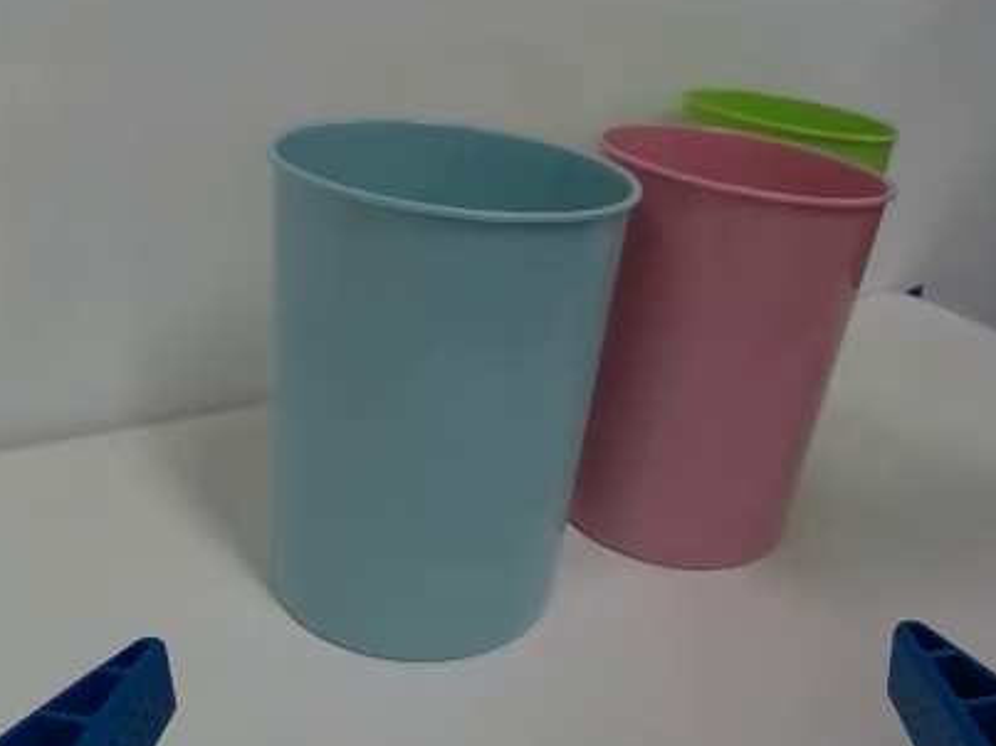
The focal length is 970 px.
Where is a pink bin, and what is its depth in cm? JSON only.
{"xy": [735, 295], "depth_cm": 45.9}
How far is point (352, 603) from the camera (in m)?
0.416
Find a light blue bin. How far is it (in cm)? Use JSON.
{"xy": [433, 344], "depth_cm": 36.4}
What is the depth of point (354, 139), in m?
0.462
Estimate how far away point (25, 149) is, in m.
0.476
